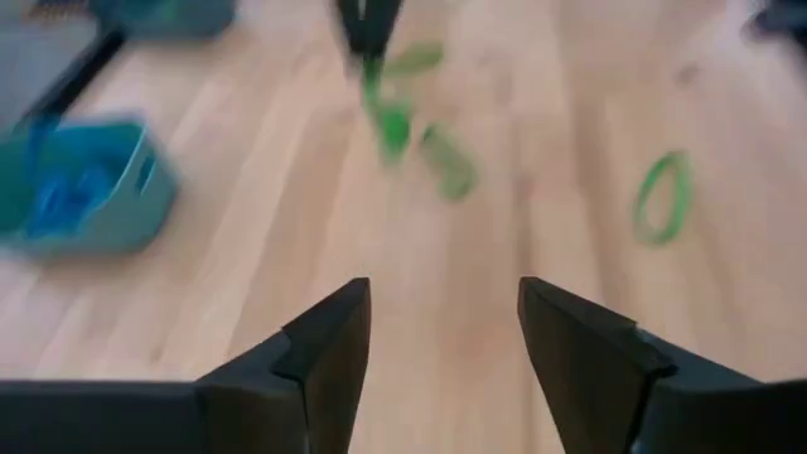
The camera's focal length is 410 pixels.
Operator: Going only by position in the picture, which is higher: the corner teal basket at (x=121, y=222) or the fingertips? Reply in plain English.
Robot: In the picture, the corner teal basket at (x=121, y=222) appears higher than the fingertips.
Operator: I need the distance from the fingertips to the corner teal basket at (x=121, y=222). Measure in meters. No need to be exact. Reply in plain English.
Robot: Estimated at 0.29m.
